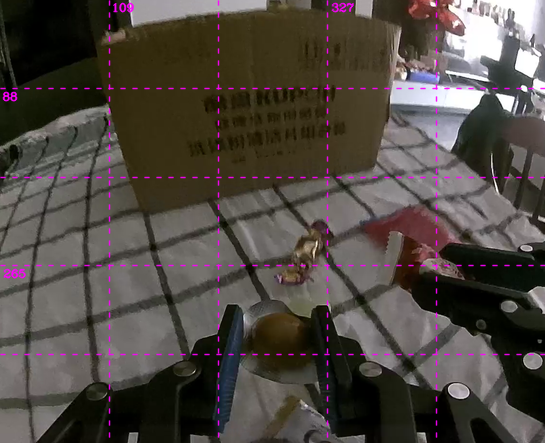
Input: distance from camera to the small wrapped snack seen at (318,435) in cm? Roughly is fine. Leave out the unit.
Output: 11
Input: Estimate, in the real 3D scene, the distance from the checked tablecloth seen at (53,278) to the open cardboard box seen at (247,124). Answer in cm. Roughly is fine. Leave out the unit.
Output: 20
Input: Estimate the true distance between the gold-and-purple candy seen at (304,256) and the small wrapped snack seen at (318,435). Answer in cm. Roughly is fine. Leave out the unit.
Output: 11
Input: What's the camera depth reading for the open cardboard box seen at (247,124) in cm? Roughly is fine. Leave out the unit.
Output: 21
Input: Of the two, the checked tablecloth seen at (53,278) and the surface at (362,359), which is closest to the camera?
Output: surface at (362,359)
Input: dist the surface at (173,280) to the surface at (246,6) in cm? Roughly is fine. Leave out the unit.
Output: 133
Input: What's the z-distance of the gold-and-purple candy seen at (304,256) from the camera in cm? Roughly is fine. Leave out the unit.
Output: 19
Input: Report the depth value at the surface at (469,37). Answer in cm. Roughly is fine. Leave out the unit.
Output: 207
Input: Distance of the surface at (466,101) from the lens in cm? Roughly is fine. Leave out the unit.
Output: 220
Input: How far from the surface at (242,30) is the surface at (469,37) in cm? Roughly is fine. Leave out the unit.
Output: 327
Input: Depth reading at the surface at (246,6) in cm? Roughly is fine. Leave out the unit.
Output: 106
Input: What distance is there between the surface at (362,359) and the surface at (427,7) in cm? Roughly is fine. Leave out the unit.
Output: 275
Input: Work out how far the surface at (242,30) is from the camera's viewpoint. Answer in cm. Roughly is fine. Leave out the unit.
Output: 16
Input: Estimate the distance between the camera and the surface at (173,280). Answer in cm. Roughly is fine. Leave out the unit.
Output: 19
